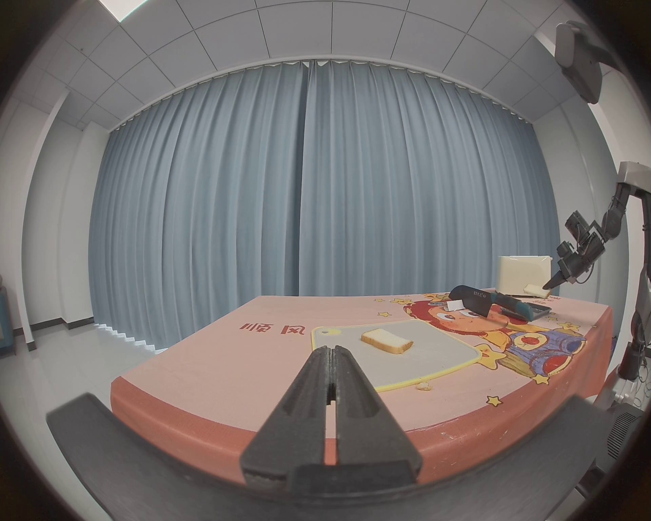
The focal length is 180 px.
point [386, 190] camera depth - 1172 millimetres.
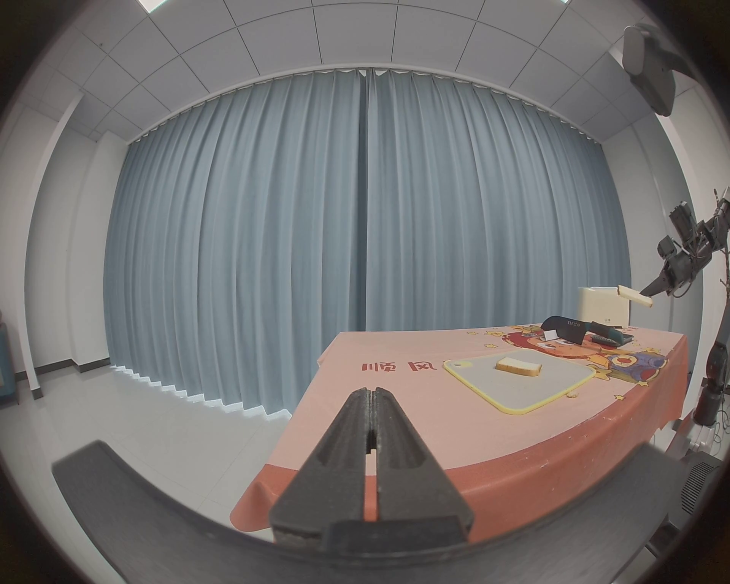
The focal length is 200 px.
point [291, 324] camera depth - 1191 millimetres.
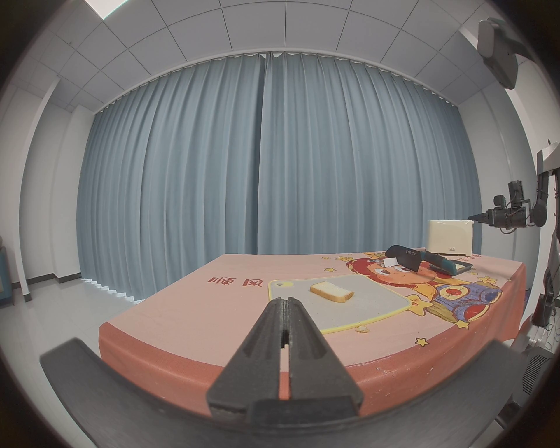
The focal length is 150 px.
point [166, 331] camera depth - 156 millimetres.
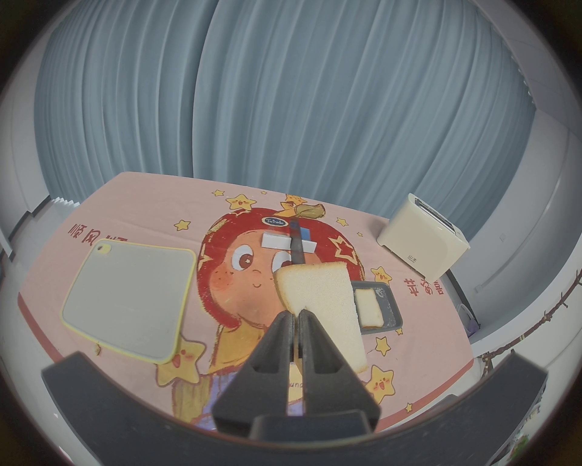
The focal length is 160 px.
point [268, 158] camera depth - 911 millimetres.
